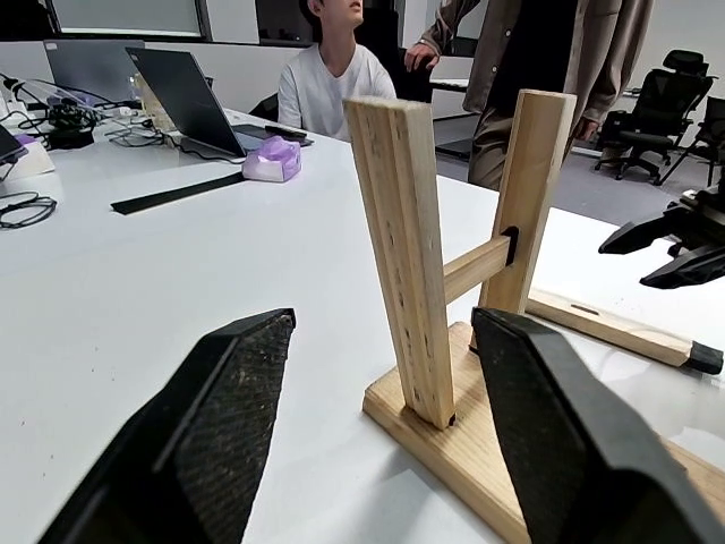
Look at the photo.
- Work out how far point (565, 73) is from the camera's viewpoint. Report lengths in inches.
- Somewhere near 38.9 inches.
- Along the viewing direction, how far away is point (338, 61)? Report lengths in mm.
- It's 1109 millimeters away.
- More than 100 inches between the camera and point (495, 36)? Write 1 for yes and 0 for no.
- 0
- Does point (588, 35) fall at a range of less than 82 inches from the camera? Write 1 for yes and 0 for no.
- 1
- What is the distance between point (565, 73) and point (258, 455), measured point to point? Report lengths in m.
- They're about 1.274 meters apart.
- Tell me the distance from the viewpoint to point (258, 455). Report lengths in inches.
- I'd say 3.0 inches.
